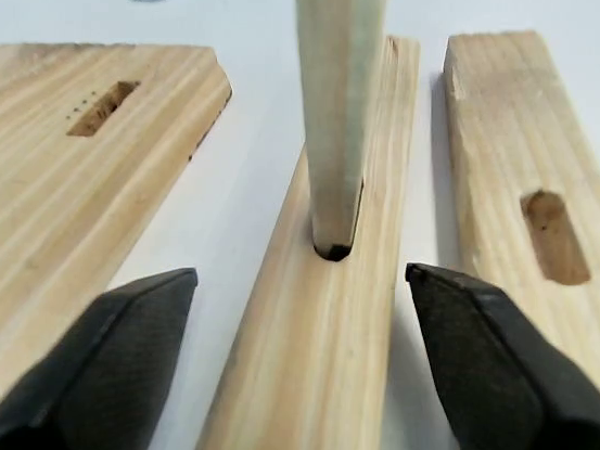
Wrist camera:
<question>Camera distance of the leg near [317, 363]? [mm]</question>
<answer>79</answer>
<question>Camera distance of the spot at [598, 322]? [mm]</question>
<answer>81</answer>
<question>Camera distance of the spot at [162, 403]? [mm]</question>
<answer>78</answer>
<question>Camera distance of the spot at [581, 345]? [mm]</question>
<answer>79</answer>
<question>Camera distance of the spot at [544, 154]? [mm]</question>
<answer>117</answer>
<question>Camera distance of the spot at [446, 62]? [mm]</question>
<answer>173</answer>
